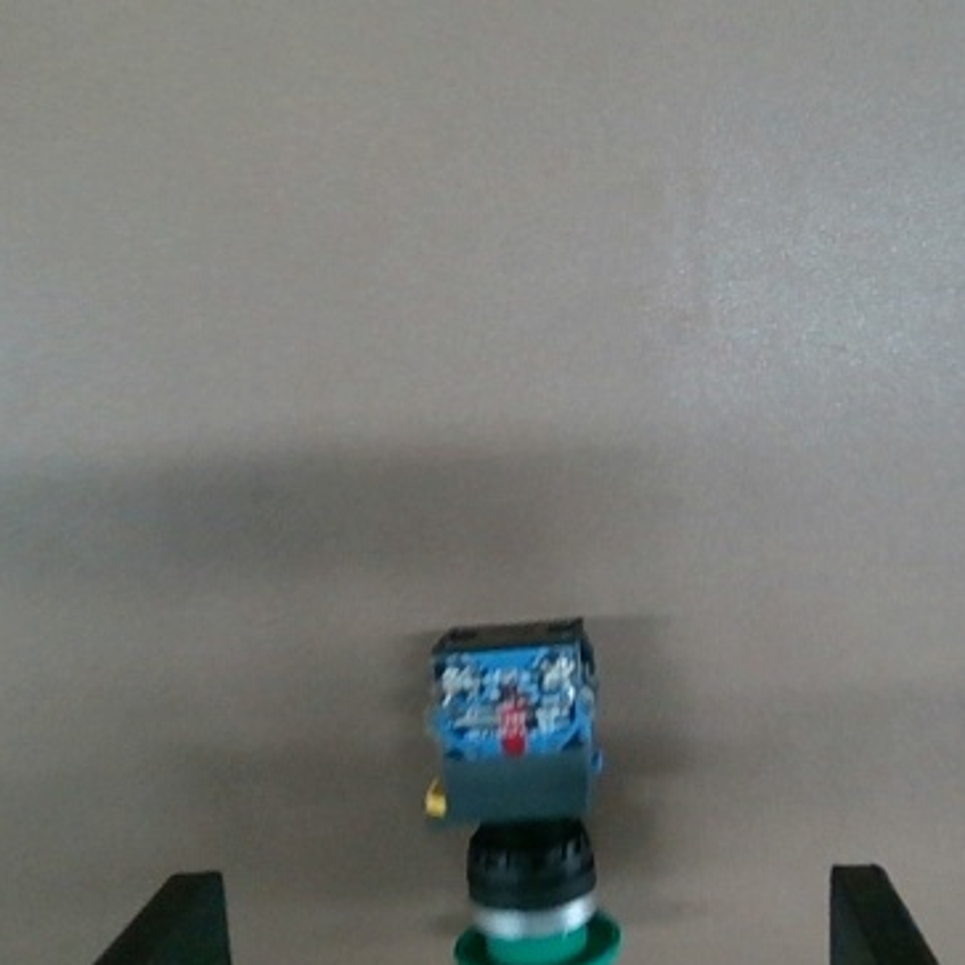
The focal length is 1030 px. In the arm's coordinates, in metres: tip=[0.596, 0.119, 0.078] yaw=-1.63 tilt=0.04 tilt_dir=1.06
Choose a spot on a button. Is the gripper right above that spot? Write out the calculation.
Button: at (518, 788)
Spot straight below the gripper: (553, 773)
Gap right in the image ≈ -0.008 m
Gap up in the image ≈ -0.003 m
Image right, in the arm's axes = (cos(yaw), sin(yaw)) = (cos(-1.63), sin(-1.63)) = (-0.059, -0.998)
Image up, in the arm's axes = (-sin(yaw), cos(yaw)) = (0.998, -0.059)
Move = gap right * image right + gap up * image up = -0.008 * (-0.059, -0.998) + (-0.003) * (0.998, -0.059) = (-0.003, 0.008) m
Goal = tip + move = (0.596, 0.119) + (-0.003, 0.008) = (0.593, 0.127) m
Length of the move = sqrt((-0.003)^2 + 0.008^2) = 0.009 m
Lined up (within 0.02 m)? 0.009 < 0.02, so yes
